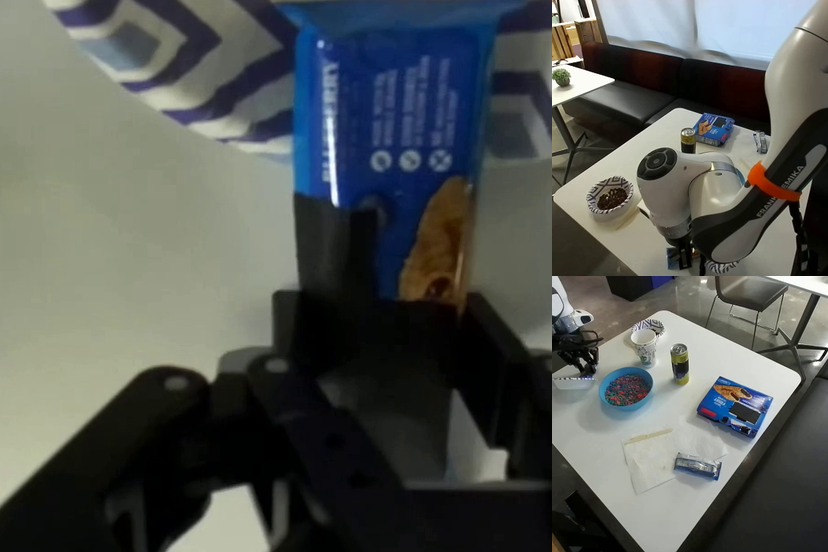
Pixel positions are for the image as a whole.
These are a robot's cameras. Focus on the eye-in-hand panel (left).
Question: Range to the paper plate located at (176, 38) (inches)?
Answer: 5.0 inches

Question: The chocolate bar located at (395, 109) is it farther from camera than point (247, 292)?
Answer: No

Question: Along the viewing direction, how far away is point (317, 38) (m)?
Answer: 0.123 metres

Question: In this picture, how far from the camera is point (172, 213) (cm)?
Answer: 16.4 centimetres

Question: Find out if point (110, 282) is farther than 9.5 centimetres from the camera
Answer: Yes

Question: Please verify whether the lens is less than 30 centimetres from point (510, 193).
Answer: Yes

